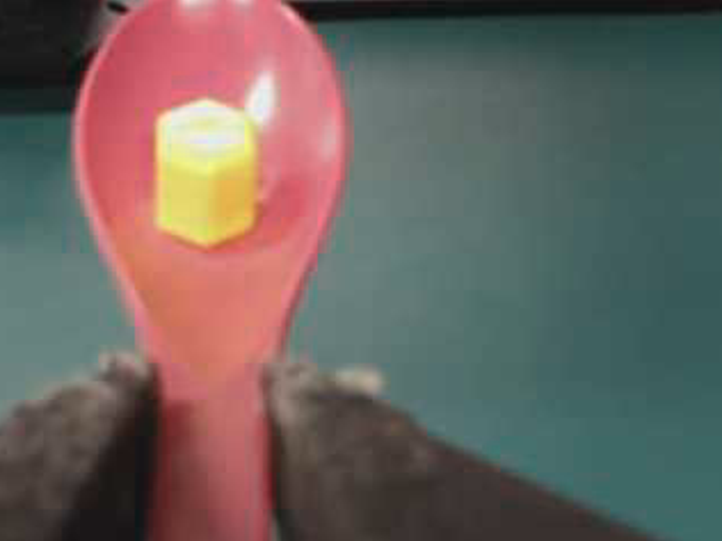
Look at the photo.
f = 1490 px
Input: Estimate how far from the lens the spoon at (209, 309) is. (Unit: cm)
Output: 18.2 cm
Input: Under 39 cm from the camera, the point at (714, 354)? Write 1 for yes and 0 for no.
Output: 0
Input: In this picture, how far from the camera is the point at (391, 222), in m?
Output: 0.599 m
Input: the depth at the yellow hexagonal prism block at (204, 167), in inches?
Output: 7.5 in
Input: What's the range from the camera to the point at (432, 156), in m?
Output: 0.631 m
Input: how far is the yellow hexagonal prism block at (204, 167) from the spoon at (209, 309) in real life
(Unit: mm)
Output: 20 mm
